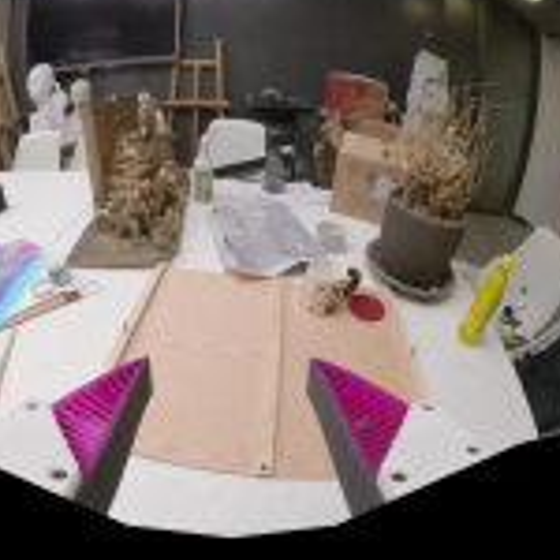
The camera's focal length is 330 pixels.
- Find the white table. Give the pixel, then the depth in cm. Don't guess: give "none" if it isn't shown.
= (225, 505), 36.1 cm
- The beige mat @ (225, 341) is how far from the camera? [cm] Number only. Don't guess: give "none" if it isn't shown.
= 60.3
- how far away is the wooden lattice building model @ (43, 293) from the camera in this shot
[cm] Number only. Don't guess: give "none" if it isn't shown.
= none
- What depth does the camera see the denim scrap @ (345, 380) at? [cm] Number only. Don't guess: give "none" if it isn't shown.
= none
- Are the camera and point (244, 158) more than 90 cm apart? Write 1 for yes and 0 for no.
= 1
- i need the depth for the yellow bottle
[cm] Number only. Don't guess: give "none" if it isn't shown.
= 58.3
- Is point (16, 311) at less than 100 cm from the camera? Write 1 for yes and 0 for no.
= 1
